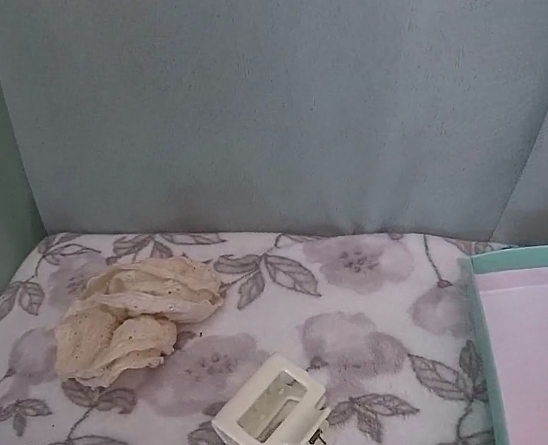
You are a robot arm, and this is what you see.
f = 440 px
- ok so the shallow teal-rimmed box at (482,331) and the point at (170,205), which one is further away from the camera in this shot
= point at (170,205)
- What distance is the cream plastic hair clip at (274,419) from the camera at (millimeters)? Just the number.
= 187
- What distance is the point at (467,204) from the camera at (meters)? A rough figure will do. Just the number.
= 0.29
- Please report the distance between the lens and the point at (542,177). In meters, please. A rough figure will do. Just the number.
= 0.25
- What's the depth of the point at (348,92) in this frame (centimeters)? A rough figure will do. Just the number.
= 26
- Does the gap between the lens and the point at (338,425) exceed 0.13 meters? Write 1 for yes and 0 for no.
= 1
